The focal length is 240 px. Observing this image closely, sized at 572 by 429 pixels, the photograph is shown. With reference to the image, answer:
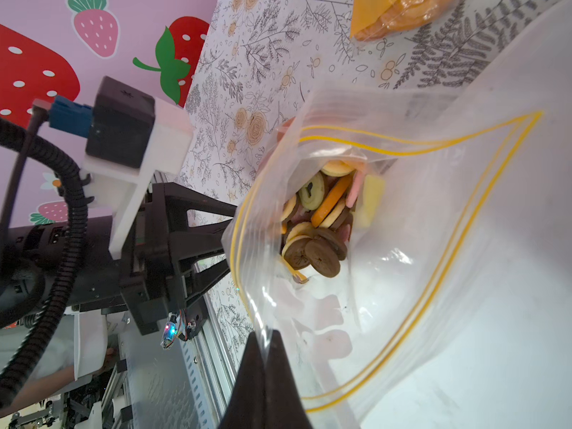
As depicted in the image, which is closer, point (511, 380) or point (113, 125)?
point (113, 125)

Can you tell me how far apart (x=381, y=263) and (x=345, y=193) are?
5.6 cm

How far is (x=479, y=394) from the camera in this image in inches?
5.88

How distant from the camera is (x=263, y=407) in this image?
0.205 ft

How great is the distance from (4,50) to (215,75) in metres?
0.330

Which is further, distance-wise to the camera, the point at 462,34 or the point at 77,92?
the point at 77,92

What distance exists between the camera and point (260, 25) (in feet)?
1.015

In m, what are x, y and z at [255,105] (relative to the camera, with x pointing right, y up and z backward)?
(-0.041, 0.133, -0.309)

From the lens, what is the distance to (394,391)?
0.179 meters

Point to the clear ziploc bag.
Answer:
(425, 207)

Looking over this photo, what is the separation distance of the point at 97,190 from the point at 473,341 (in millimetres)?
225

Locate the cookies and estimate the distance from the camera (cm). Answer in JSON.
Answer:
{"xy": [317, 226], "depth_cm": 18.3}

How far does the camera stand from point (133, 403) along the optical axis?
58.9cm

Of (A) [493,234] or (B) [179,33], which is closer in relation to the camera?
(A) [493,234]

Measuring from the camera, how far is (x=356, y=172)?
0.572 ft

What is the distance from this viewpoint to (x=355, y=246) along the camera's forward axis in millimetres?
199

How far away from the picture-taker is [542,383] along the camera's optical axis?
5.27 inches

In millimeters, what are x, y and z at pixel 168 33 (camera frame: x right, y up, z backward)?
(-227, 324, -436)

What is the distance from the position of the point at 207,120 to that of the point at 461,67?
34.5 cm
